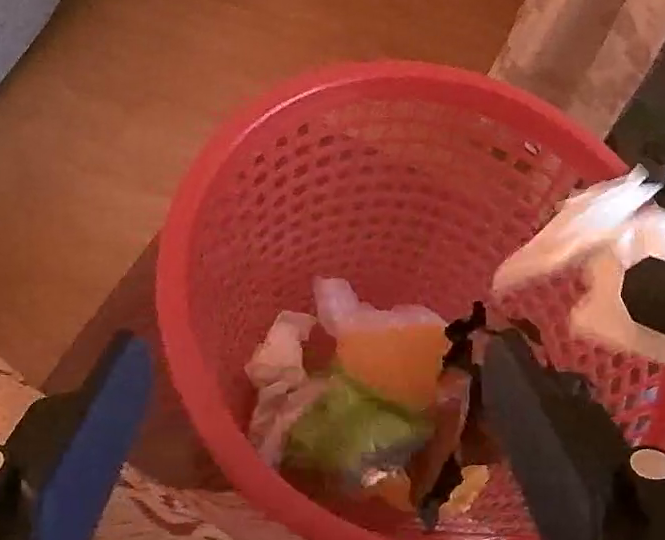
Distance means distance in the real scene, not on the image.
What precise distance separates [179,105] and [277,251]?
28.28 inches

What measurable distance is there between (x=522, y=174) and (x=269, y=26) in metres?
0.894

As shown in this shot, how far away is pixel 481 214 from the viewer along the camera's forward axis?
0.966 ft

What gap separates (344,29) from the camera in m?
1.077

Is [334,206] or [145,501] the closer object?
[145,501]

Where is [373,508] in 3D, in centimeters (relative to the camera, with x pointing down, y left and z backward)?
(10.5, -1.8, -25.7)

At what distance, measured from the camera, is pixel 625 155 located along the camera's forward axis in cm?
93.7

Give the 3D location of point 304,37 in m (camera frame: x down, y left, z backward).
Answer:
(-0.415, 0.049, -1.051)

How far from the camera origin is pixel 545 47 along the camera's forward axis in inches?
29.51

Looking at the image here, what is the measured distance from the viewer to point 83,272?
78.2 centimetres

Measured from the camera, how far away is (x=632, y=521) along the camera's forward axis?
7.0 centimetres

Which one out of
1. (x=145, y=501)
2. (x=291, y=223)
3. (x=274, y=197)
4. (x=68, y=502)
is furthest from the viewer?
(x=291, y=223)

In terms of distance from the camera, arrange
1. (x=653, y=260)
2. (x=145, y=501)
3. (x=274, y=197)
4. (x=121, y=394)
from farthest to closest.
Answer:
(x=274, y=197) → (x=653, y=260) → (x=145, y=501) → (x=121, y=394)

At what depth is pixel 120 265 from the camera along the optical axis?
0.796m

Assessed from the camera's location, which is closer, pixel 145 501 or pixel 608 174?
pixel 145 501

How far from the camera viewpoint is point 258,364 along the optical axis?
0.322 m

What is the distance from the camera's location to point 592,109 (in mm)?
686

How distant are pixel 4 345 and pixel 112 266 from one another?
0.601ft

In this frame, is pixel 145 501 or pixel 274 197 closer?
pixel 145 501

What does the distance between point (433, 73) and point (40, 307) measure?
26.11 inches

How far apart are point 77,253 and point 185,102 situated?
308 mm

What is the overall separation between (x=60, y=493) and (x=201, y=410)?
0.310ft

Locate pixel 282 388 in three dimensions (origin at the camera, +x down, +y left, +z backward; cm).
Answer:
(5.9, 2.4, -30.1)
